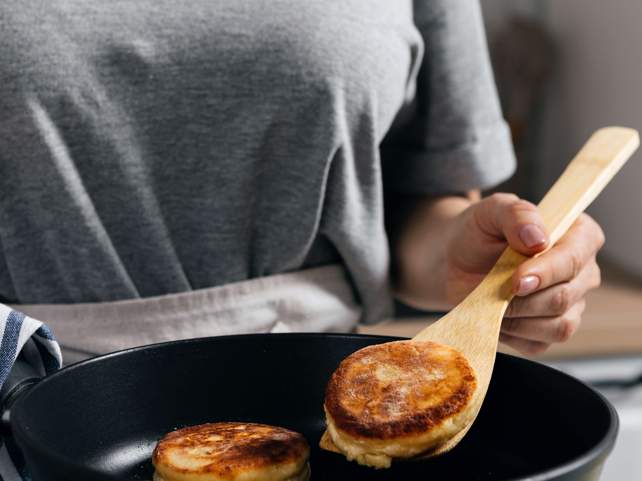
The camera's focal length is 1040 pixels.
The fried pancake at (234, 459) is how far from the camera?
51.0 cm
